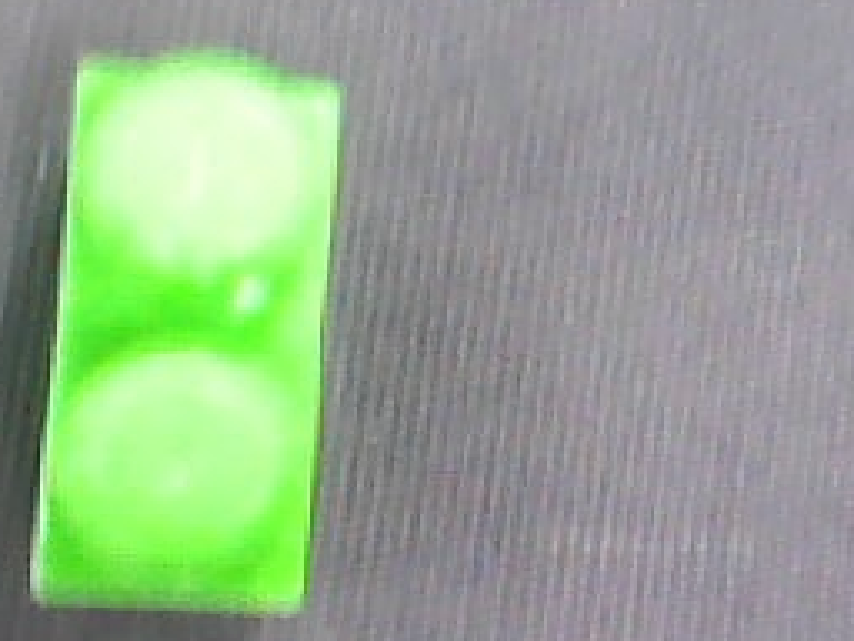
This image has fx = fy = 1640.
> Set the gripper width for the green block at column 201, row 181: how wide is it?
A) 0.12 meters
B) 0.06 meters
C) 0.03 meters
C
> I'm curious how long the green block at column 201, row 181 is.
A) 0.03 meters
B) 0.04 meters
C) 0.06 meters
D) 0.09 meters
C
